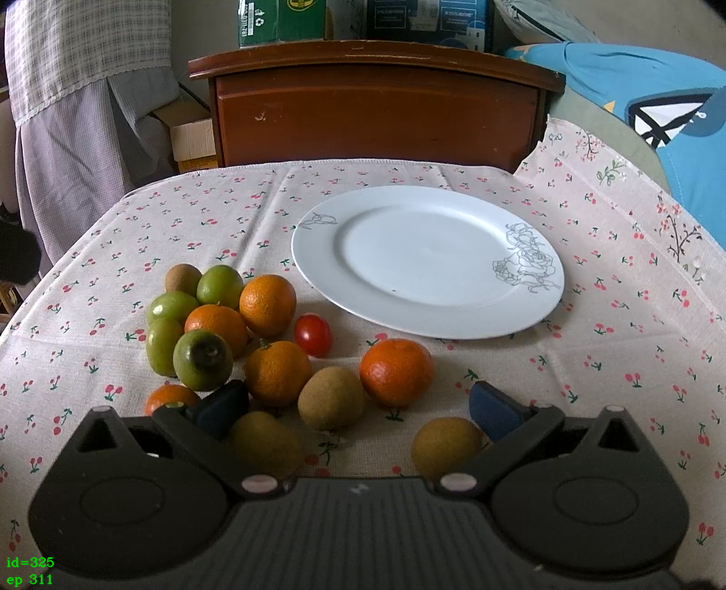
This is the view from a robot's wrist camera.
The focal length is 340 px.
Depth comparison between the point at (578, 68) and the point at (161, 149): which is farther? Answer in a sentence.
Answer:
Out of the point at (578, 68) and the point at (161, 149), the one further from the camera is the point at (161, 149).
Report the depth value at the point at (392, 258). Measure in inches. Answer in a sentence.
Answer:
From where the picture was taken, the point at (392, 258) is about 9.4 in away.
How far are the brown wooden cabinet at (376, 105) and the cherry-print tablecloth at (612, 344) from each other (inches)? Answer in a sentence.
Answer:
Between the brown wooden cabinet at (376, 105) and the cherry-print tablecloth at (612, 344), the distance is 14.4 in.
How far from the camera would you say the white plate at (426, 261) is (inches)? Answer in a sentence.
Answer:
The camera is separated from the white plate at (426, 261) by 9.4 in.
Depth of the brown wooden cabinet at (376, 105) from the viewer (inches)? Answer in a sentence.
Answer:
In camera coordinates, the brown wooden cabinet at (376, 105) has a depth of 14.5 in.
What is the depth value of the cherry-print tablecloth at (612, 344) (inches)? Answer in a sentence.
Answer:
Seen from the camera, the cherry-print tablecloth at (612, 344) lies at a depth of 6.9 in.
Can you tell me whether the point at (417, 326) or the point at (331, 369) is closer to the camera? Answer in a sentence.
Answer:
Between the point at (417, 326) and the point at (331, 369), the one that comes first in depth is the point at (331, 369).
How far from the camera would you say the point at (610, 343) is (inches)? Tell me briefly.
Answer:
The point at (610, 343) sits 6.9 in from the camera.
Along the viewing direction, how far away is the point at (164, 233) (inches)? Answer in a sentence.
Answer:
The camera sees the point at (164, 233) at a depth of 11.3 in.
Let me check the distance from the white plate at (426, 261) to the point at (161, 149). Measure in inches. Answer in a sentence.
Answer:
distance from the white plate at (426, 261) to the point at (161, 149) is roughly 21.6 in
